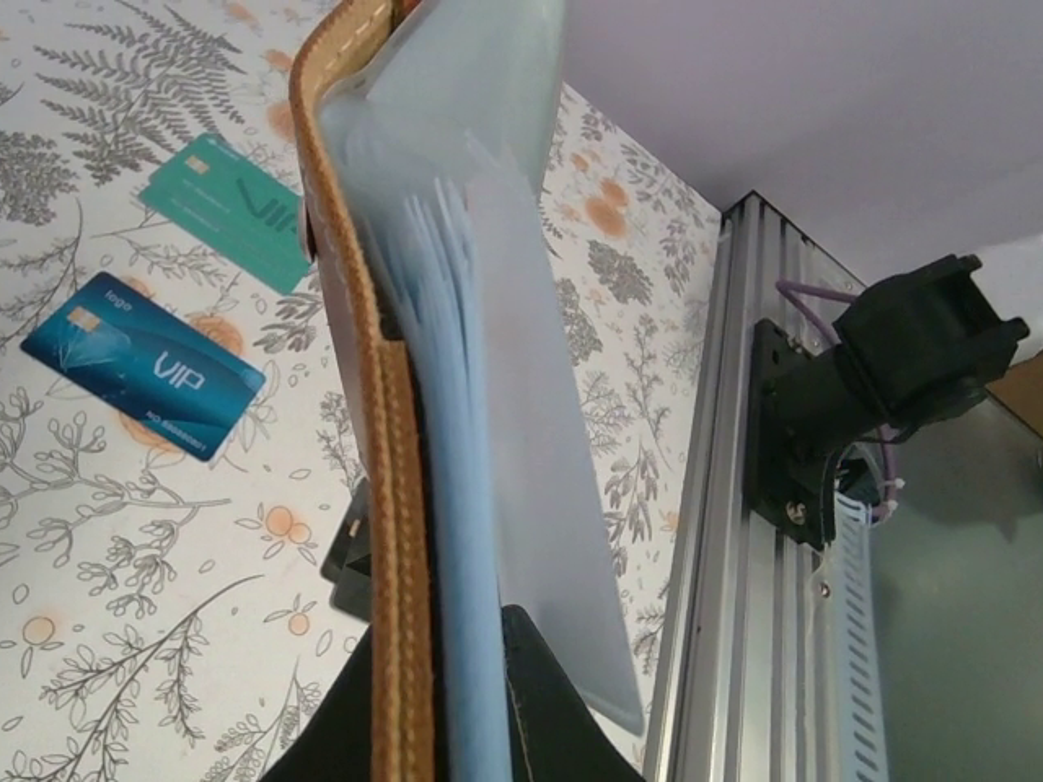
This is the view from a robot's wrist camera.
In this photo, the way the brown cover at (349,36) must go, left or right, to reach the blue card at (114,342) is left.
Along the camera's depth axis, the blue card at (114,342) relative to the brown cover at (349,36) is farther.
The blue card at (114,342) is the target; the vertical direction the brown cover at (349,36) needs to travel in the image is down.
the depth move for the teal card at (211,191) to reach the brown cover at (349,36), relative to the camera, is closer
The vertical direction in the picture that takes the blue card at (114,342) to the teal card at (211,191) is up.
